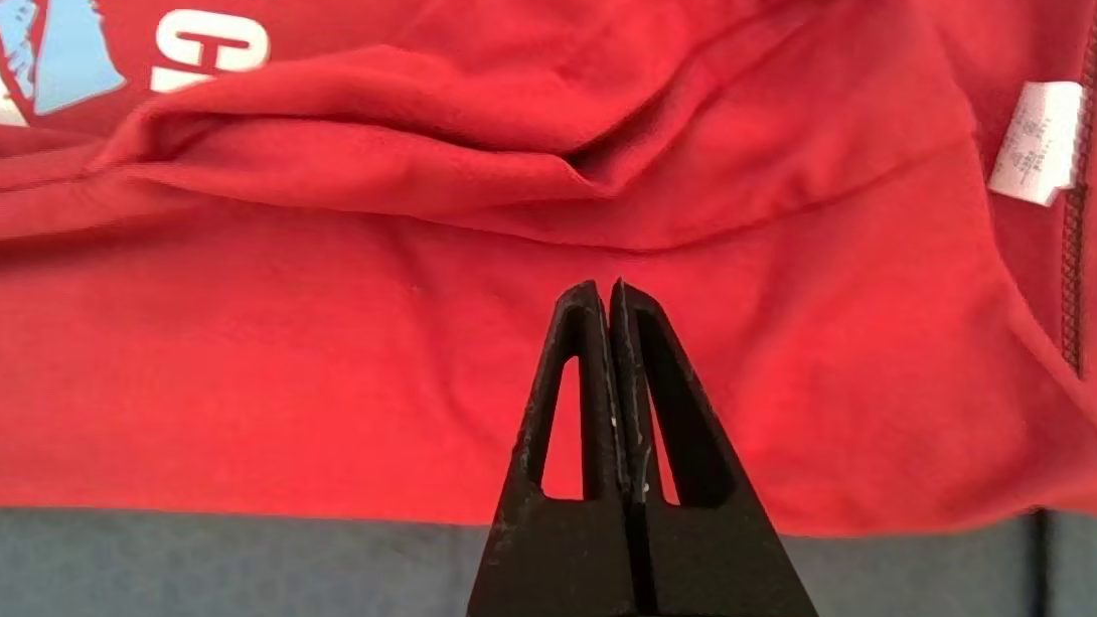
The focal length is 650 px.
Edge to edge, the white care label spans 0.7 inches.
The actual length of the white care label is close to 1.1 inches.
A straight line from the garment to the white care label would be 6.4 inches long.
